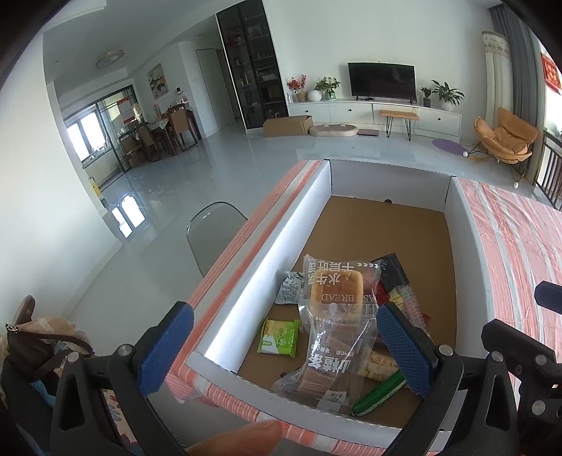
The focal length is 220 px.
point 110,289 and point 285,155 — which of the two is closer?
point 110,289

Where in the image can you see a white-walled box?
(281, 246)

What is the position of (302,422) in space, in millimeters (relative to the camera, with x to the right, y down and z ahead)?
(16, 155, 135)

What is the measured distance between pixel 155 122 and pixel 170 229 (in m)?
3.189

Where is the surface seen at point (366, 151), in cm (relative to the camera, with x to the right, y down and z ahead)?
(84.5, -91.4, 196.4)

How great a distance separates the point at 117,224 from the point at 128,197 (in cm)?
76.8

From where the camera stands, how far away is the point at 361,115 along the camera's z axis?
2307mm

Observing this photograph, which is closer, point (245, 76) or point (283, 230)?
point (283, 230)

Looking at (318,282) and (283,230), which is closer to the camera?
(318,282)

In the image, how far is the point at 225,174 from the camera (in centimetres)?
224.5

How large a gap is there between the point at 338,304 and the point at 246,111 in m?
3.514

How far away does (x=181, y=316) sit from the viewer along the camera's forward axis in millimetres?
89

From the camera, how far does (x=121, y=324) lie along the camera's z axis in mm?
1078

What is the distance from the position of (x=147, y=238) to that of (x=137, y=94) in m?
4.455

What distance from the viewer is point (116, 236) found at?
1.858 metres

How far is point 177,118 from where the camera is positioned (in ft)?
10.133

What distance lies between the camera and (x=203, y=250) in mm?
763

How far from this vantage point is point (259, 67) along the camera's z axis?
2.362 m
